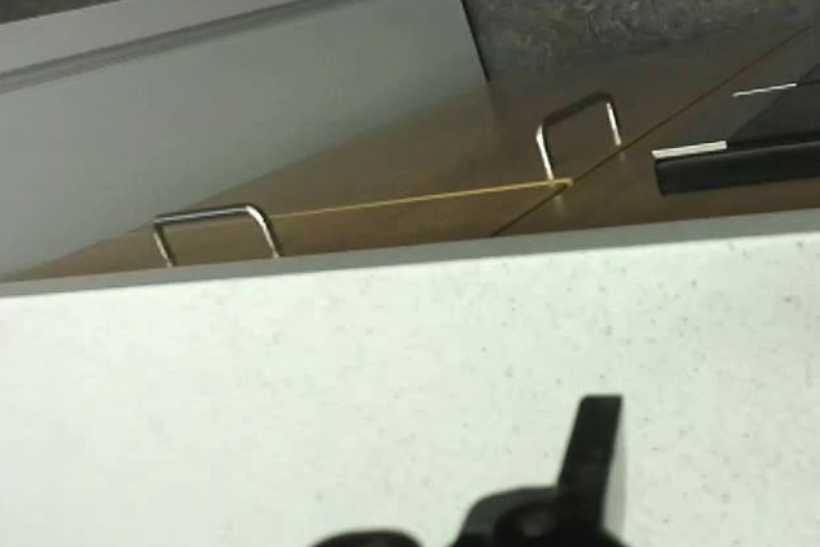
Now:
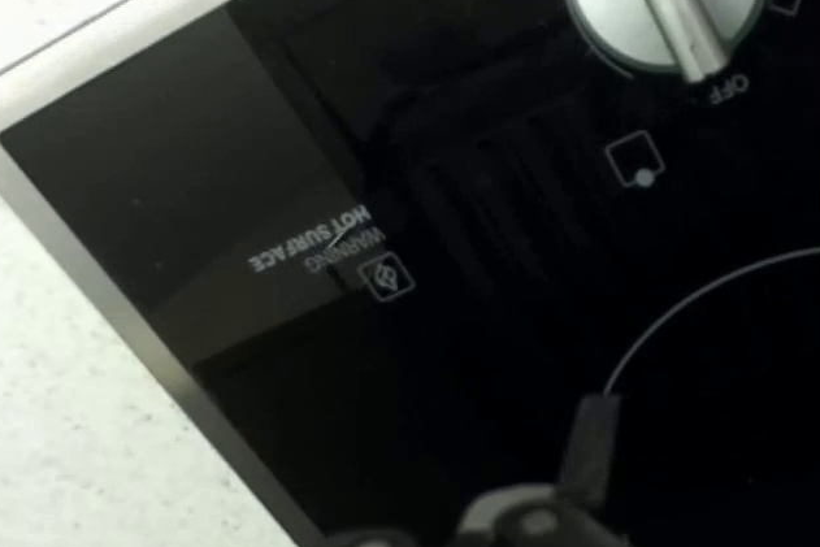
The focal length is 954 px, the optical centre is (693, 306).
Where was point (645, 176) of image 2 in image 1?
out of view
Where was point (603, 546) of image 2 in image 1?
on the gripper
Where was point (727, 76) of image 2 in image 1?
out of view
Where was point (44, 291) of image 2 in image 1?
out of view
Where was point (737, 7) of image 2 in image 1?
out of view
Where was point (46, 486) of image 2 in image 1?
out of view
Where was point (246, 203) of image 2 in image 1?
out of view
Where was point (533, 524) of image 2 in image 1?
on the gripper
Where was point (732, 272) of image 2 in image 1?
out of view
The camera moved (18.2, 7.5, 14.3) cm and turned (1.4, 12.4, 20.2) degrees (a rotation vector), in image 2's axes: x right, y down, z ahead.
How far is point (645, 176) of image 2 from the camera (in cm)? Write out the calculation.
Match in image 1: out of view, so can't triangulate
Depth ≈ 21.5 cm
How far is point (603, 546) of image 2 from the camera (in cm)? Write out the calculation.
Match in image 1: it moves with the camera, so can't triangulate
Depth ≈ 11.1 cm
